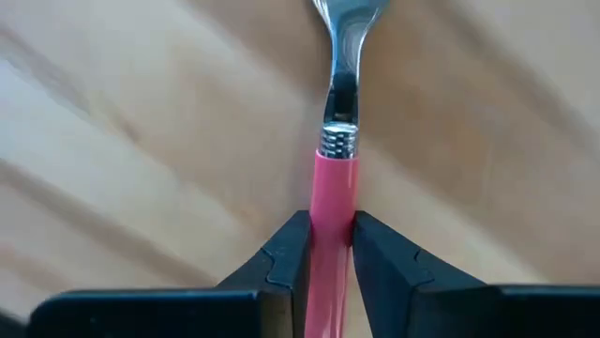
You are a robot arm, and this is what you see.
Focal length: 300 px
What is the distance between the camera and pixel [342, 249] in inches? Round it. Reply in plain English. Somewhere near 4 in.
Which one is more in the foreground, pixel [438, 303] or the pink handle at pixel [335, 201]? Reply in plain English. I'd say pixel [438, 303].
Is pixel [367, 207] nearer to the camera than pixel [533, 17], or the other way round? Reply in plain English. Pixel [533, 17], by the look of it.
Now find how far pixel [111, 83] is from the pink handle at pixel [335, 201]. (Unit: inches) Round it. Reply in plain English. 3 in
